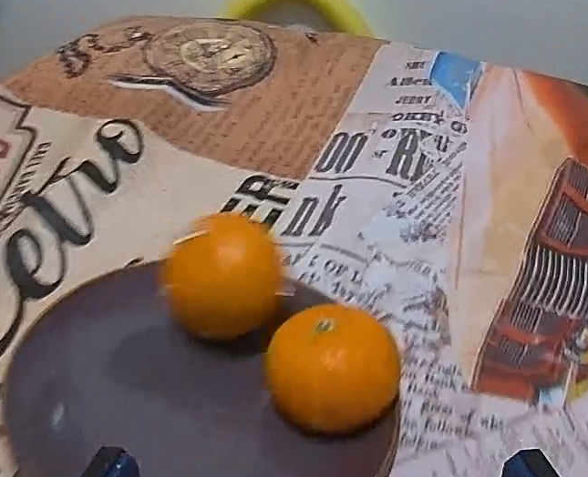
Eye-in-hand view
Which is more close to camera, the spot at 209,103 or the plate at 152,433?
The plate at 152,433.

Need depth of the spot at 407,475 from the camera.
237 mm.

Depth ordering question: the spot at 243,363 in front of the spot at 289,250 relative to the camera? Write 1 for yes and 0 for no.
1

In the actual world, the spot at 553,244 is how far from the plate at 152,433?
285 mm.

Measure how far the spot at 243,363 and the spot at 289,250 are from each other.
101 mm.

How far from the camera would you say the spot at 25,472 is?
199 mm.

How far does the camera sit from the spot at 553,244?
361 mm.

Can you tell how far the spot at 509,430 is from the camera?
254 mm.

